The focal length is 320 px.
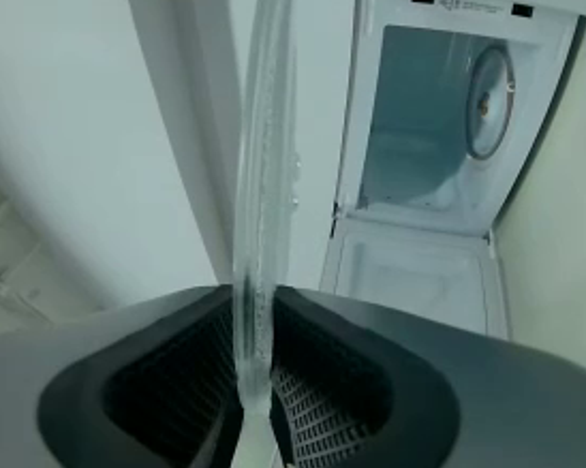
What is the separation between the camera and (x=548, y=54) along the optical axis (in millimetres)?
257

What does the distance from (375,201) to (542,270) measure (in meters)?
0.253

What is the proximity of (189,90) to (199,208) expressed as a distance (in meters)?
0.433

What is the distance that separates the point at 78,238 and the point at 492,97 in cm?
206.8

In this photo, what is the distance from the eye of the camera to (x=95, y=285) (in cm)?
252.2

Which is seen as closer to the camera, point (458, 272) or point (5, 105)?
point (458, 272)

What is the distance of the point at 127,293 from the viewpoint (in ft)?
7.632

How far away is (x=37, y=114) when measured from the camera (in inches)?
34.70

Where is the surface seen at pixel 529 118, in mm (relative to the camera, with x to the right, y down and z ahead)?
(285, -118, 325)

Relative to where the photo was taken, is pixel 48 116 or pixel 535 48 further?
pixel 48 116

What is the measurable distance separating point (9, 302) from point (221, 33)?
112.18 inches

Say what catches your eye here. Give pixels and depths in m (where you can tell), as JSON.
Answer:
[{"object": "microwave", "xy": [465, 101], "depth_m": 0.517}, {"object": "plate", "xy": [266, 146]}]

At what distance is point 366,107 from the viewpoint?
1.176 ft

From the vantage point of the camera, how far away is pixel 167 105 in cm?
73.5

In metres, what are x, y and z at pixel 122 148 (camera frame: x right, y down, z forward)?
(-0.522, -0.240, 0.886)

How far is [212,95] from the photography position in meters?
0.816

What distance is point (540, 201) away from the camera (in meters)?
0.356

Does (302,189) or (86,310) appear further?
(86,310)
